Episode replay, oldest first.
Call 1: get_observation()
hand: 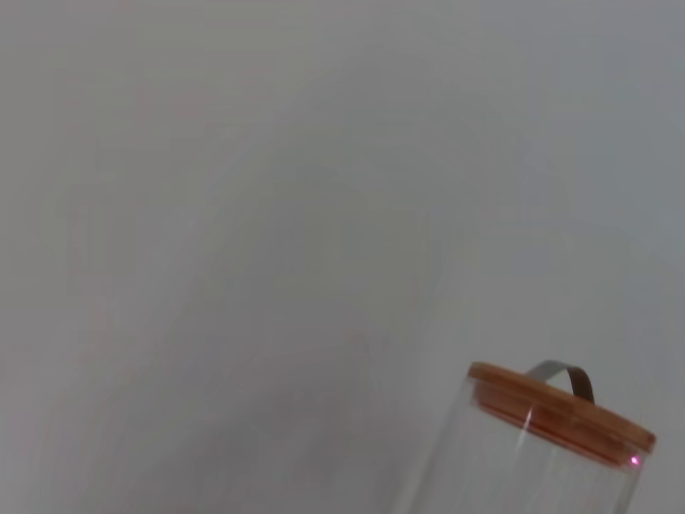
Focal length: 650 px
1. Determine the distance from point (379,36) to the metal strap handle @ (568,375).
0.330 metres
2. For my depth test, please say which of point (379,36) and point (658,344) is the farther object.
Point (658,344)
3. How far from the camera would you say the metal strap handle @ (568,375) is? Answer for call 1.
0.554 metres
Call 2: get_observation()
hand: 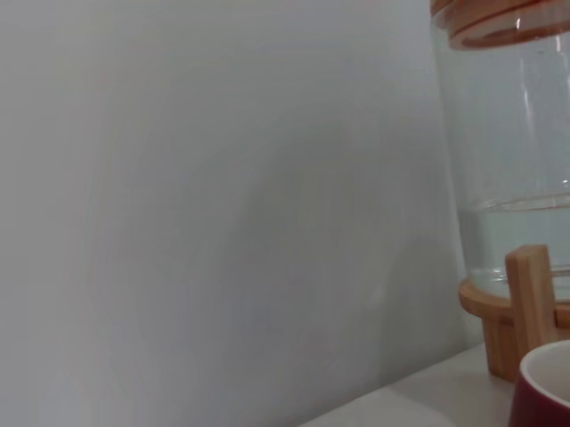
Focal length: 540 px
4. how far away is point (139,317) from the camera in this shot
0.396 metres
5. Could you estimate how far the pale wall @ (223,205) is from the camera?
0.428 metres
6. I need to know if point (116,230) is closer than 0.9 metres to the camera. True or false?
True
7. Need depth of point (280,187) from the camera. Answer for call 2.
0.453 metres
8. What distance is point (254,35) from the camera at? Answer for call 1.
0.503 metres
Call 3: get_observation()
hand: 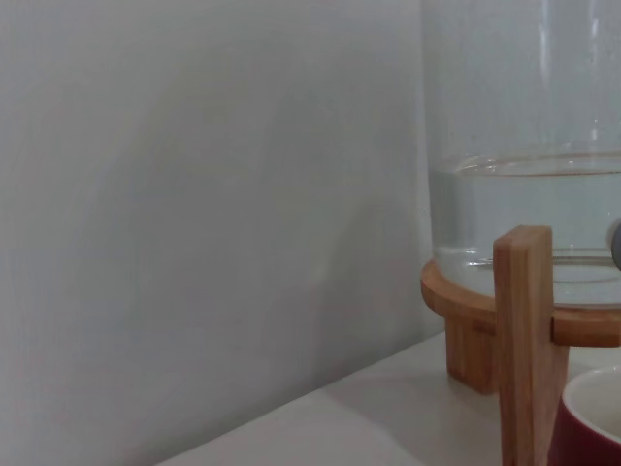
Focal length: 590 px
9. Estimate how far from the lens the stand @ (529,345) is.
0.237 metres
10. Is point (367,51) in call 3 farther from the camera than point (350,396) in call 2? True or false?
False
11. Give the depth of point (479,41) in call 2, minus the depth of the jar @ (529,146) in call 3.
0.088 metres
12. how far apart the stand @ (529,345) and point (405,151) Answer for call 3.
0.241 metres
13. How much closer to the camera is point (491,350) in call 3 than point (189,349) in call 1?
0.113 metres
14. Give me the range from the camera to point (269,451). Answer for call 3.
0.351 metres
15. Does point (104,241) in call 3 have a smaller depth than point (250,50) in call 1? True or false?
True
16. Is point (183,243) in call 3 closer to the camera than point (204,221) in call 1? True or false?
True
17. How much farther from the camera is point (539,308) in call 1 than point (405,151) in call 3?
0.292 metres
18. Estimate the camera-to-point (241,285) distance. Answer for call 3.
0.381 metres
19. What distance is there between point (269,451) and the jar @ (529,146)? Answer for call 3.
0.223 metres
